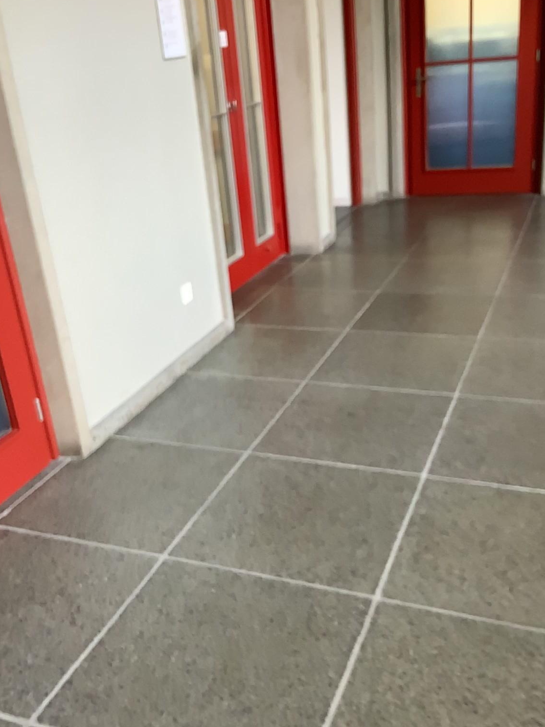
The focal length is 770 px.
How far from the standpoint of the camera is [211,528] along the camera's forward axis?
2574 millimetres

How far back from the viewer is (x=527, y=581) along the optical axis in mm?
2205

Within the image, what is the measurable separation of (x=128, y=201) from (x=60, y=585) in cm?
172

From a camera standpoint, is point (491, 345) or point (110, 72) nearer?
point (110, 72)

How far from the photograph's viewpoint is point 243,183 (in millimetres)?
4992

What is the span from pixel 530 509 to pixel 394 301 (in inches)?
85.4

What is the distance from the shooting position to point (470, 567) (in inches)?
89.8

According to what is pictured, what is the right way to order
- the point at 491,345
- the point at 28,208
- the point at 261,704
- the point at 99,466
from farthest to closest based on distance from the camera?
the point at 491,345, the point at 99,466, the point at 28,208, the point at 261,704

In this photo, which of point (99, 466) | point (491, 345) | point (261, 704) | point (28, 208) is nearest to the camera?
point (261, 704)

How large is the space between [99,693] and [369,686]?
2.23ft

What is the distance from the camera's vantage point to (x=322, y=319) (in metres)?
4.33

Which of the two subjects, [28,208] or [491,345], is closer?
[28,208]

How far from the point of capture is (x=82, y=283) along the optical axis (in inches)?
121

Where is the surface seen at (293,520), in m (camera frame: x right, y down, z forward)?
(0.07, 0.53, 2.57)

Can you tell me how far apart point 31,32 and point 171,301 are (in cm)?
140

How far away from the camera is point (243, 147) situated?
16.3 feet

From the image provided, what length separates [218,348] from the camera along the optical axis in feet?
13.4

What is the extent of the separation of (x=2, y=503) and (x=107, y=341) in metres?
0.82

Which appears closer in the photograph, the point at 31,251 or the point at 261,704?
the point at 261,704

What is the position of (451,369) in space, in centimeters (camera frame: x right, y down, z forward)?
(83, 3, 357)

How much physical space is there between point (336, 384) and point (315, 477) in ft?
2.64

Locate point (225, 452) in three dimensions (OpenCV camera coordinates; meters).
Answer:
(-0.19, 0.35, 3.05)

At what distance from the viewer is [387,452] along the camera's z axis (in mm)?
2935
